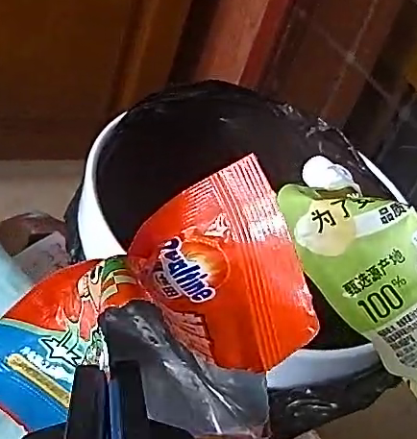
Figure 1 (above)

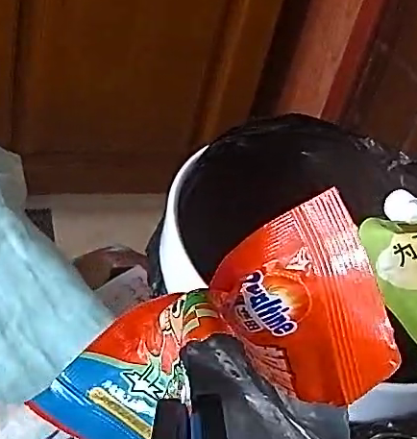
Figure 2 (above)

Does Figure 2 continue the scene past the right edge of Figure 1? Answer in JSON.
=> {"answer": "no"}
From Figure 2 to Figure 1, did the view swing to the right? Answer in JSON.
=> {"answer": "yes"}
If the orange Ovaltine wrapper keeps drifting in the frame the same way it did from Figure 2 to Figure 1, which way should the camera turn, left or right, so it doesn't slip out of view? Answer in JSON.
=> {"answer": "left"}
